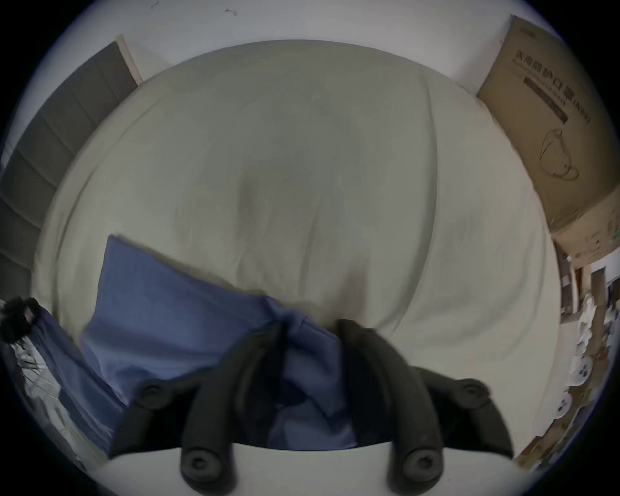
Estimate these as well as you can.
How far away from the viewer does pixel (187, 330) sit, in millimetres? 95
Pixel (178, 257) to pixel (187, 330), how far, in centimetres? 5.2
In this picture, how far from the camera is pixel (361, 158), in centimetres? 13.8
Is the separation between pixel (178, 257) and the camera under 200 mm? yes
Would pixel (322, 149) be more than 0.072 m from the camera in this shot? yes
